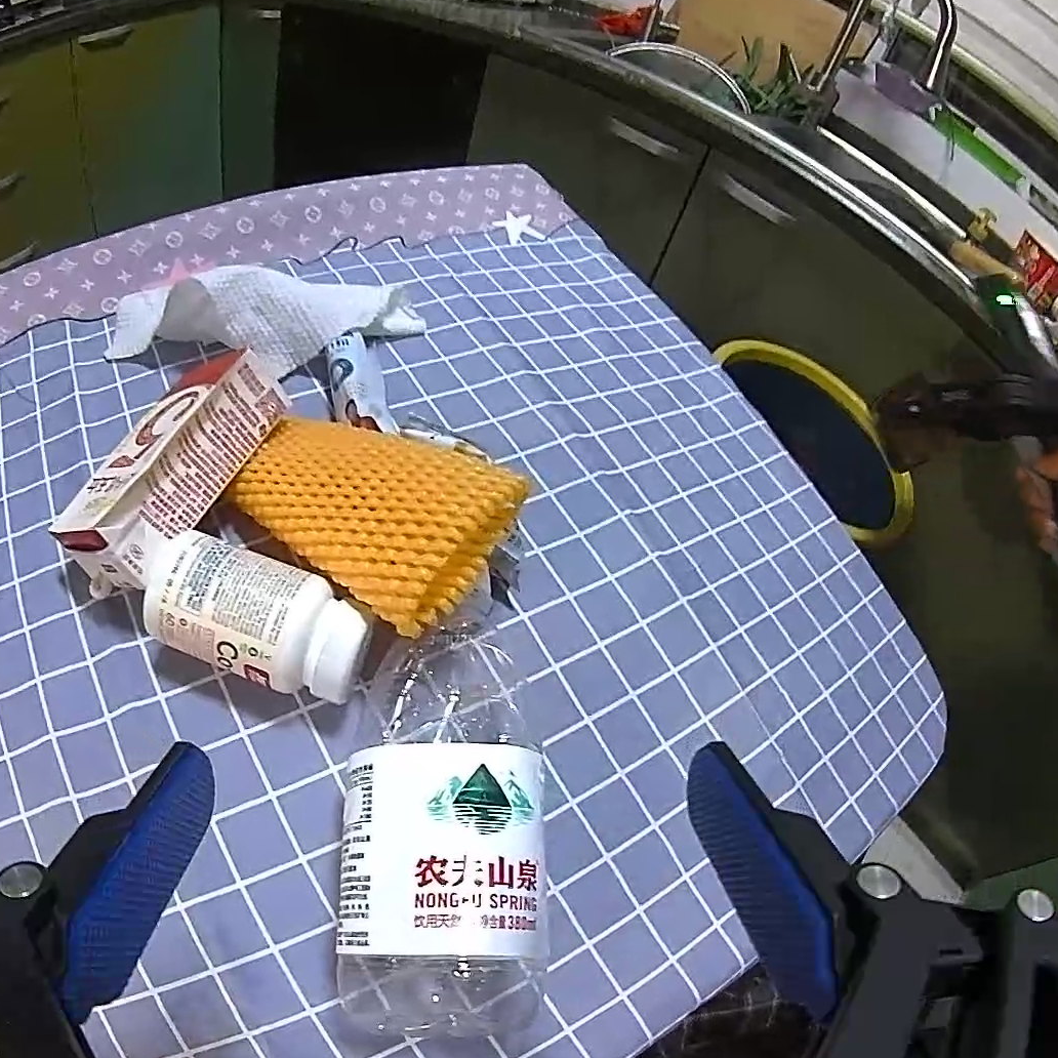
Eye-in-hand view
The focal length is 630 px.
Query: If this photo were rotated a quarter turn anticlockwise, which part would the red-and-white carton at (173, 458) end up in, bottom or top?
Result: bottom
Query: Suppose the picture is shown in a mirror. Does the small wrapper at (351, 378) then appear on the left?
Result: no
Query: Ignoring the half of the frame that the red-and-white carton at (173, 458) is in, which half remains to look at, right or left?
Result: right
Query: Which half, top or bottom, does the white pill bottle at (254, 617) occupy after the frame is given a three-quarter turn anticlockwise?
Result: top
